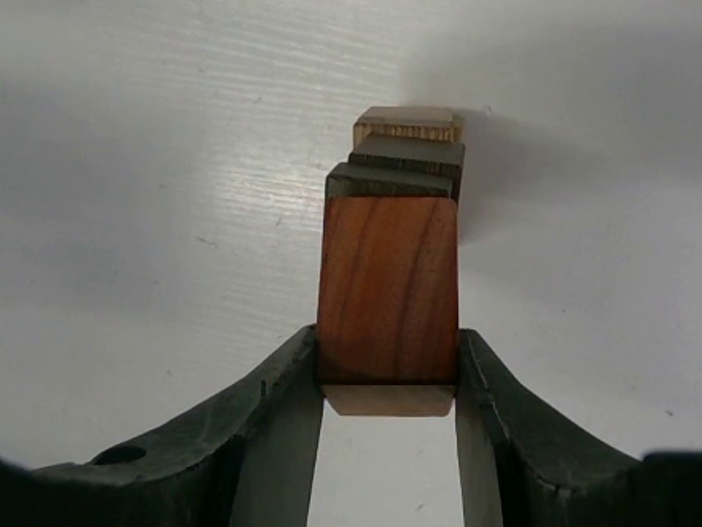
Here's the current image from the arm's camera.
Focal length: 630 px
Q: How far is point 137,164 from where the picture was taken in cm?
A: 28.9
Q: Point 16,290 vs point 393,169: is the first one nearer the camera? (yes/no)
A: No
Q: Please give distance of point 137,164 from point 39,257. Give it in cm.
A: 7.5
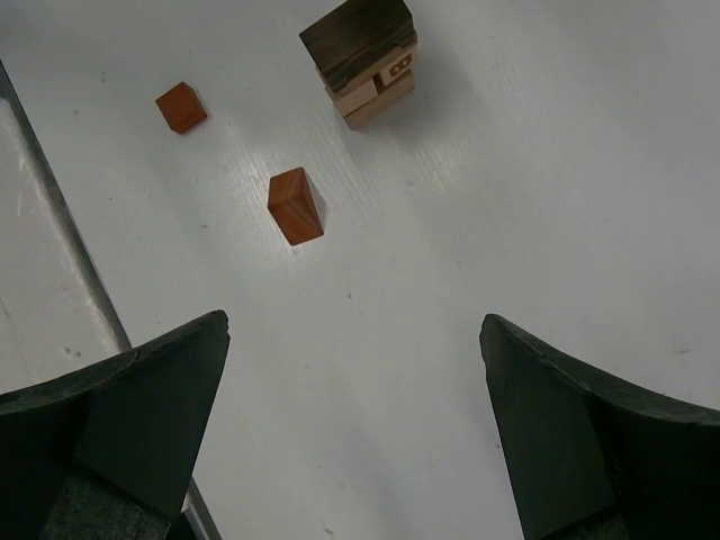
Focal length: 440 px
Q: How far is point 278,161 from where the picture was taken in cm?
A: 36.4
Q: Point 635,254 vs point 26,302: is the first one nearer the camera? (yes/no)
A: Yes
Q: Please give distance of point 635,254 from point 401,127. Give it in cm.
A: 20.0
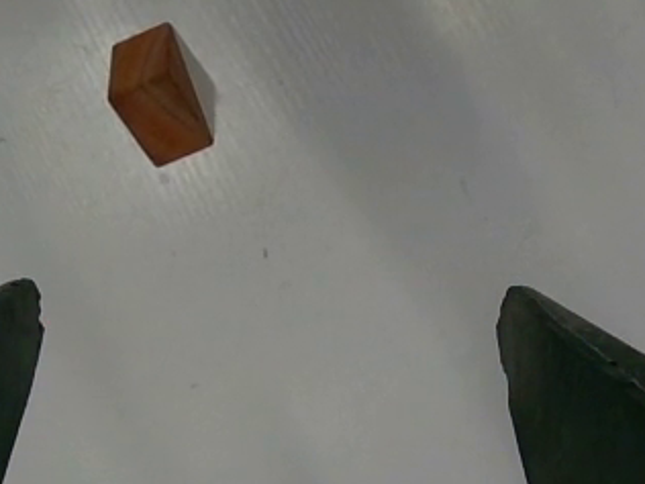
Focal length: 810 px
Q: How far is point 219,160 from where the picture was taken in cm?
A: 35.4
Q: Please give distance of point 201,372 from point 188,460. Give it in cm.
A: 4.1
